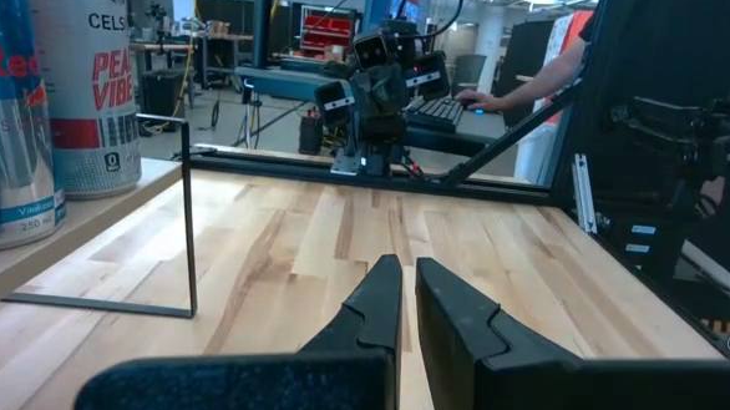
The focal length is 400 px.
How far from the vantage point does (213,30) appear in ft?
16.01

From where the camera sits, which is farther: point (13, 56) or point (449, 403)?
point (13, 56)

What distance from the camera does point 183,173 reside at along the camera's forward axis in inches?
12.75

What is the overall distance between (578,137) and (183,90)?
174.47 inches

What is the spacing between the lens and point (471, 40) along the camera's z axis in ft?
12.45

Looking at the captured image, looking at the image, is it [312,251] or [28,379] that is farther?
[312,251]

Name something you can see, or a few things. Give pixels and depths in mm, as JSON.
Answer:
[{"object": "blue can", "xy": [5, 125], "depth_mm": 170}, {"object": "white can", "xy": [94, 89], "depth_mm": 223}]

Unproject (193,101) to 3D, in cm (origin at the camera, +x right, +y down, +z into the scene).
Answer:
(-210.9, -127.4, 501.8)

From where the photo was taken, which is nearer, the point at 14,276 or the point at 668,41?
the point at 14,276

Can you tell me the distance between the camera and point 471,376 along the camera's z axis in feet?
0.20

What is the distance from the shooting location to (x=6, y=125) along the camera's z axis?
0.17 m

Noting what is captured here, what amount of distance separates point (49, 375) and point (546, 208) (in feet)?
2.45

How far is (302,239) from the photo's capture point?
0.54m

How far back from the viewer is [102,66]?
223 mm

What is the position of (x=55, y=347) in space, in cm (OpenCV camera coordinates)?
(-24.6, 11.3, 32.5)

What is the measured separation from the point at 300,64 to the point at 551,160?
2.763 feet

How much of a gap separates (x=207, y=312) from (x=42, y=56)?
0.25 m

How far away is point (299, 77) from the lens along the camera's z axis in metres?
1.13
